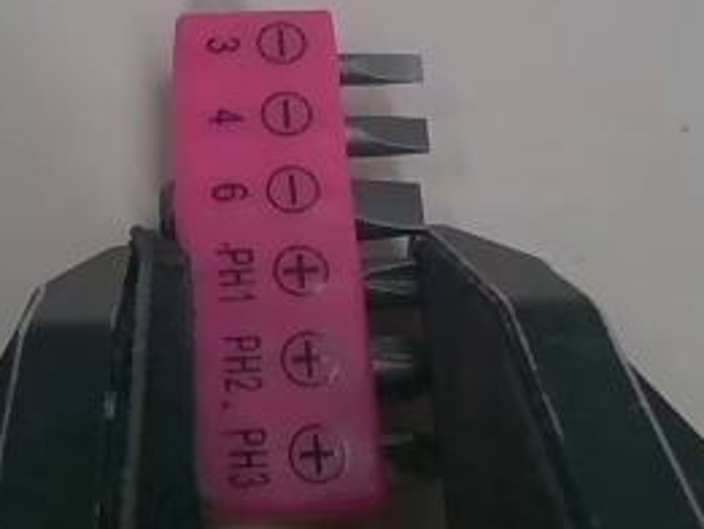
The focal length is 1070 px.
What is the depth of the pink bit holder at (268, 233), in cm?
9.8
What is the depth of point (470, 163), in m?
0.114
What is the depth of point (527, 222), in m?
0.110
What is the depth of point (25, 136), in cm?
11.5
